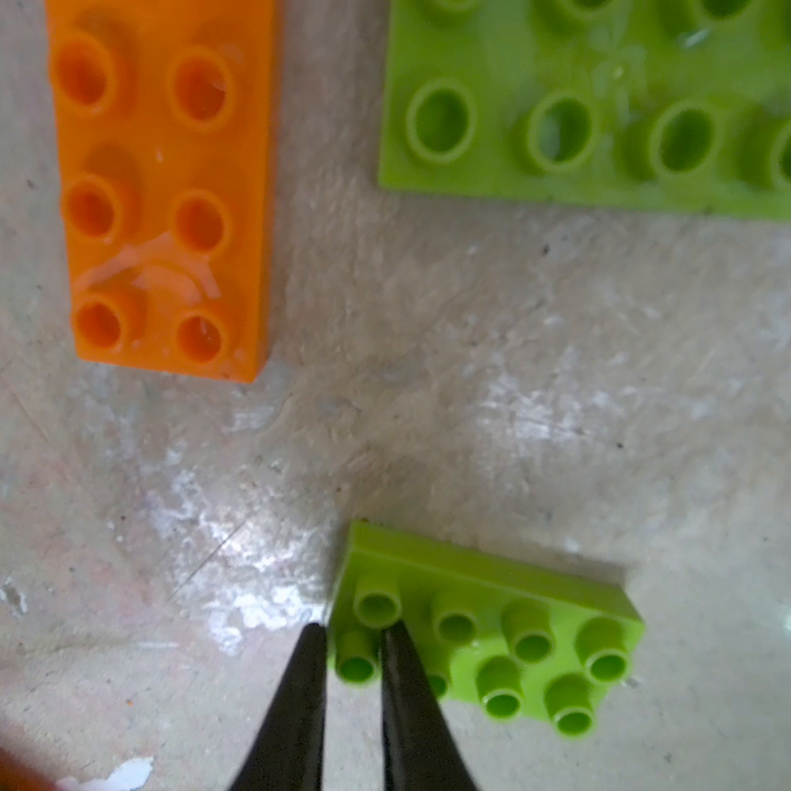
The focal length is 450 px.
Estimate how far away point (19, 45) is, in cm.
7.1
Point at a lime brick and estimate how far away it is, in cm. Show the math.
Position in the image: (508, 650)
Edge pixels: (334, 596), (627, 674)
Apparent span = √((627 - 334)² + (674 - 596)²) = 303 px
Actual span ≈ 6.2 cm
Depth = focal length × actual span / apparent span = 450 × 6.2 / 303 = 9.2 cm
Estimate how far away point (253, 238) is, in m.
0.069
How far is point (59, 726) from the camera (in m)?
0.126
